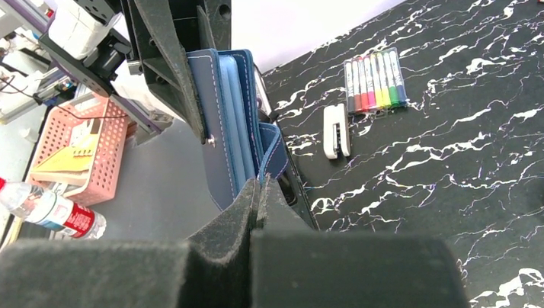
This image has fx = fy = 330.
**Question:** Where along the depth axis is the point at (0, 147), counting from the camera?
[A] 3.84 meters [B] 2.12 meters
**Answer:** B

**Question:** Taking depth into account, what's the distance between the point at (23, 194) and the point at (351, 199)?
[A] 2.21 meters [B] 0.56 meters [C] 1.11 meters [D] 4.41 meters
**Answer:** B

**Question:** the camera and the point at (256, 165) less than 0.4 meters apart?
[A] Yes [B] No
**Answer:** A

